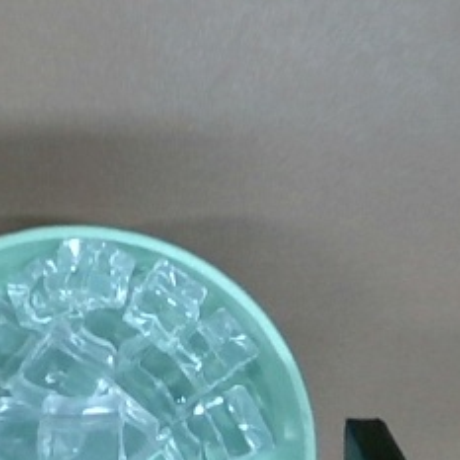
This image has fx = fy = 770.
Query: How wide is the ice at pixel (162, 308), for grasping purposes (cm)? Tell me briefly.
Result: Close to 2.0 centimeters.
